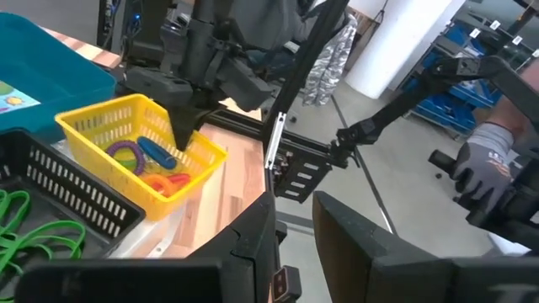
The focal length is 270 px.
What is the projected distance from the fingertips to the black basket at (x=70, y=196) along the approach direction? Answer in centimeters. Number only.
14
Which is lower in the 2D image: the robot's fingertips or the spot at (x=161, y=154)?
the robot's fingertips
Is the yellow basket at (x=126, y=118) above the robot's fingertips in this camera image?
yes
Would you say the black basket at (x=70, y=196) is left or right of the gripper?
left
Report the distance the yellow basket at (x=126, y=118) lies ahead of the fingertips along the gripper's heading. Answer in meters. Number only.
0.26
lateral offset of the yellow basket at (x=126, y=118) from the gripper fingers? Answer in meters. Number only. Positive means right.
-0.20
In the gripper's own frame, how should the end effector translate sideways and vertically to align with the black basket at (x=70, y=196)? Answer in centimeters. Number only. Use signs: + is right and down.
[-21, 8]
